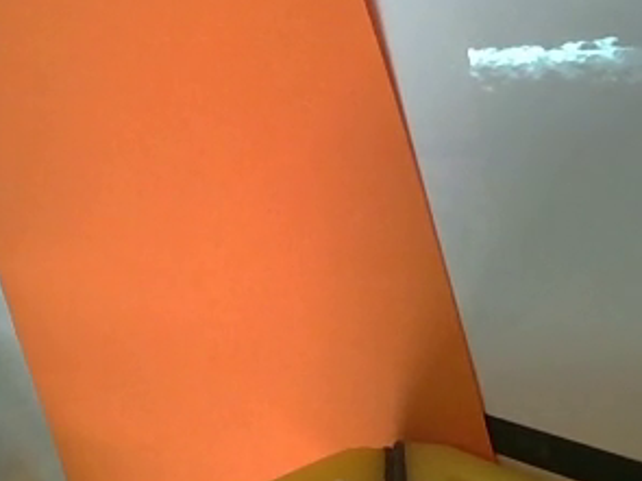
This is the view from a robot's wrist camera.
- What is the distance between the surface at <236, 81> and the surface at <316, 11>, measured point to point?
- 1.7 cm
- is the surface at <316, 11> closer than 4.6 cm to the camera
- No
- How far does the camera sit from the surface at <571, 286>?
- 7.4 cm
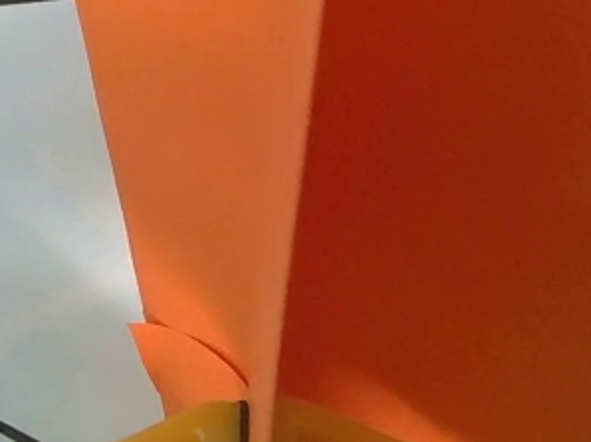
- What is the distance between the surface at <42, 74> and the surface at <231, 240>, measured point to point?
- 4.8 cm
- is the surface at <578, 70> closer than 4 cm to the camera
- No
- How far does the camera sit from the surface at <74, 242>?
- 14.3 cm
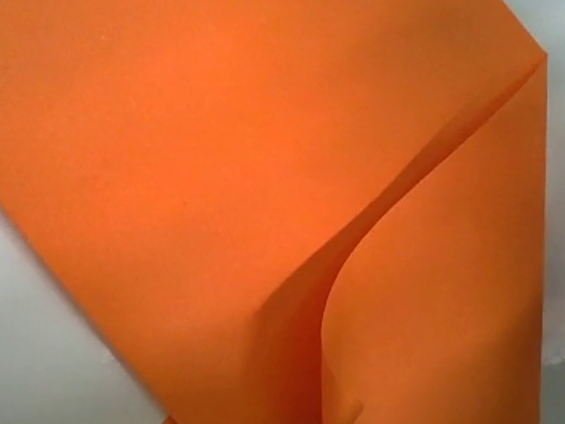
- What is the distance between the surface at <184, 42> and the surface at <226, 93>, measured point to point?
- 1.0 cm
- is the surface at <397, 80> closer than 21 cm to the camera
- Yes
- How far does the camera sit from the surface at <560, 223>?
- 13.0 cm
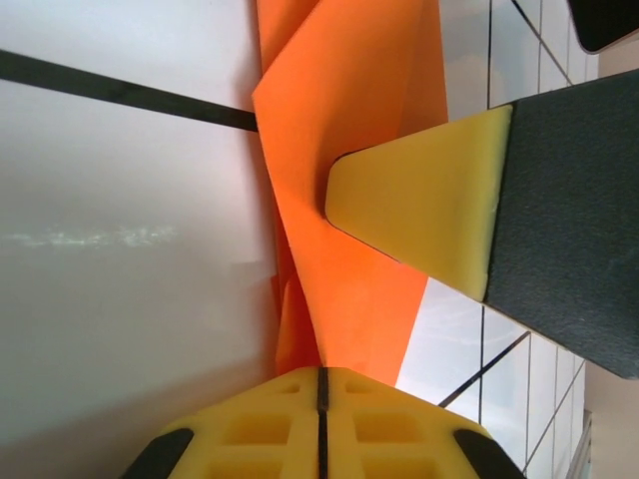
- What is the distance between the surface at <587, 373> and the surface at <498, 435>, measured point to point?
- 45.0 cm
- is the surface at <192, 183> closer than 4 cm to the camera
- No
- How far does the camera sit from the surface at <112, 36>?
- 6.3 cm
